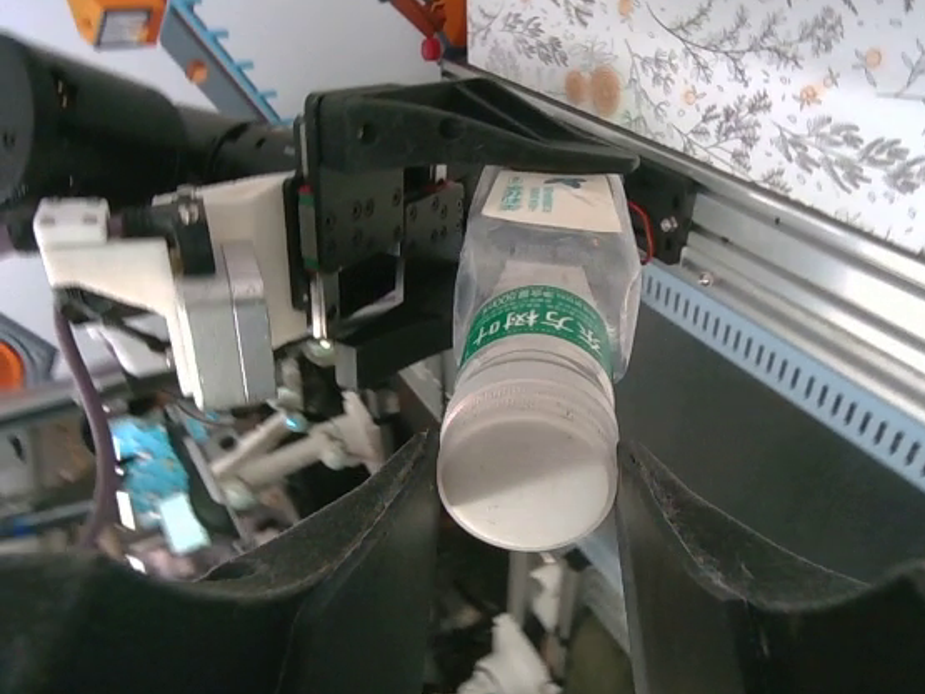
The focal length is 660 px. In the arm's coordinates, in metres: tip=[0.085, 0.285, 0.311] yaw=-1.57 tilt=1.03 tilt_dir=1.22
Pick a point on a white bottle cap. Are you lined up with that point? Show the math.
White bottle cap: at (527, 466)
Spot straight below the gripper: (529, 447)
Offset right in the picture ≈ 0.010 m
Offset up in the picture ≈ 0.004 m
Picture right, in the arm's axes = (cos(yaw), sin(yaw)) = (cos(-1.57), sin(-1.57)) = (0.001, -1.000)
Picture up, in the arm's axes = (-sin(yaw), cos(yaw)) = (1.000, 0.001)
Move = offset right · picture right + offset up · picture up = 0.010 · (0.001, -1.000) + 0.004 · (1.000, 0.001) = (0.004, -0.010) m
New position = tip + move = (0.085, 0.285) + (0.004, -0.010) = (0.089, 0.275) m
Length of the move = √(0.004² + (-0.010)²) = 0.011 m
Lined up (within 0.02 m)? 0.011 < 0.02, so yes
